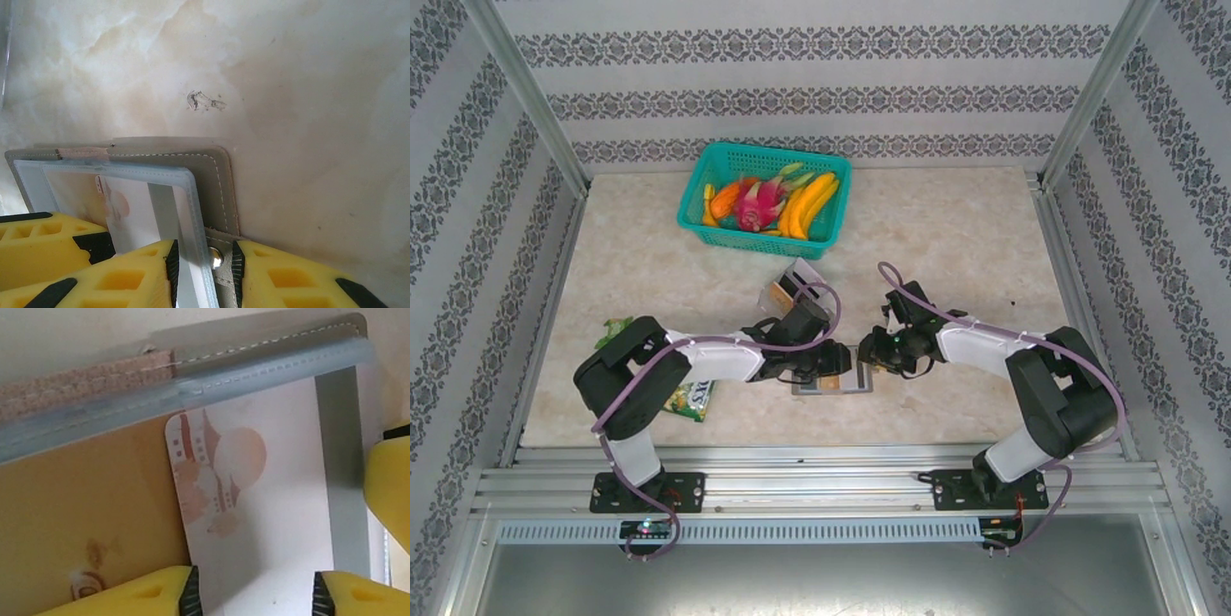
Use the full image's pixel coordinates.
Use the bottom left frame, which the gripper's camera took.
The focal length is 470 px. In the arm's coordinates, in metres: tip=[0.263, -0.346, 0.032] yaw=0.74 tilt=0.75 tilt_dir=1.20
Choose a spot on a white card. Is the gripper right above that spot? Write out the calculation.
White card: pixel (252, 488)
Spot straight below the gripper: (242, 581)
Error right in the picture ≈ 0.002 m
Error up in the picture ≈ 0.020 m
Picture right, in the arm's axes = (cos(yaw), sin(yaw)) = (cos(0.74), sin(0.74)) = (0.738, 0.674)
Picture up, in the arm's axes = (-sin(yaw), cos(yaw)) = (-0.674, 0.738)
Move = error right * picture right + error up * picture up = 0.002 * (0.738, 0.674) + 0.020 * (-0.674, 0.738) = (-0.012, 0.016) m
Goal = tip + move = (0.263, -0.346) + (-0.012, 0.016) = (0.251, -0.330) m
Distance to move = sqrt((-0.012)^2 + 0.016^2) = 0.02000 m
Lined up (within 0.02 m)? 0.02000 >= 0.02, so no
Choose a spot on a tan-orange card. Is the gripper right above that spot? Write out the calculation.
Tan-orange card: pixel (26, 525)
Spot straight below the gripper: (242, 581)
Error right in the picture ≈ -0.039 m
Error up in the picture ≈ 0.019 m
Picture right, in the arm's axes = (cos(yaw), sin(yaw)) = (cos(0.74), sin(0.74)) = (0.738, 0.674)
Picture up, in the arm's axes = (-sin(yaw), cos(yaw)) = (-0.674, 0.738)
Move = error right * picture right + error up * picture up = -0.039 * (0.738, 0.674) + 0.019 * (-0.674, 0.738) = (-0.042, -0.012) m
Goal = tip + move = (0.263, -0.346) + (-0.042, -0.012) = (0.221, -0.358) m
Distance to move = sqrt((-0.042)^2 + (-0.012)^2) = 0.044 m
Lined up (within 0.02 m)? 0.044 >= 0.02, so no
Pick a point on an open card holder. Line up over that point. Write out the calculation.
Open card holder: pixel (276, 354)
Spot straight below the gripper: (242, 581)
Error right in the picture ≈ 0.010 m
Error up in the picture ≈ 0.046 m
Picture right, in the arm's axes = (cos(yaw), sin(yaw)) = (cos(0.74), sin(0.74)) = (0.738, 0.674)
Picture up, in the arm's axes = (-sin(yaw), cos(yaw)) = (-0.674, 0.738)
Move = error right * picture right + error up * picture up = 0.010 * (0.738, 0.674) + 0.046 * (-0.674, 0.738) = (-0.024, 0.041) m
Goal = tip + move = (0.263, -0.346) + (-0.024, 0.041) = (0.239, -0.305) m
Distance to move = sqrt((-0.024)^2 + 0.041^2) = 0.048 m
Lined up already (within 0.02 m)? 0.048 >= 0.02, so no
